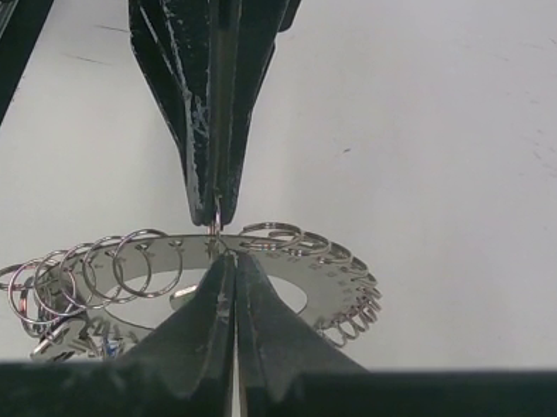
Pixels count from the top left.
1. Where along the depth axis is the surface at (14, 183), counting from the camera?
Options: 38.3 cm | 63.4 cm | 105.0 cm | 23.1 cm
38.3 cm
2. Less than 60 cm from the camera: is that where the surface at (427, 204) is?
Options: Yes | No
Yes
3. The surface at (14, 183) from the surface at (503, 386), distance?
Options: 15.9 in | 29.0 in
15.9 in
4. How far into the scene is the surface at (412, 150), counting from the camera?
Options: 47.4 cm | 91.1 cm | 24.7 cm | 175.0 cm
47.4 cm
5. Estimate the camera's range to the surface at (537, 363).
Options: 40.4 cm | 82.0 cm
40.4 cm
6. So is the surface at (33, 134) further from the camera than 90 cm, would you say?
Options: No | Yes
No
